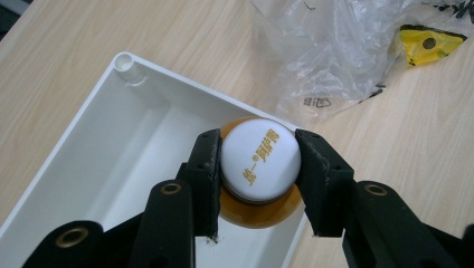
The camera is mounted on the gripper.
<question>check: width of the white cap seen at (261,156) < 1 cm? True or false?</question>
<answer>false</answer>
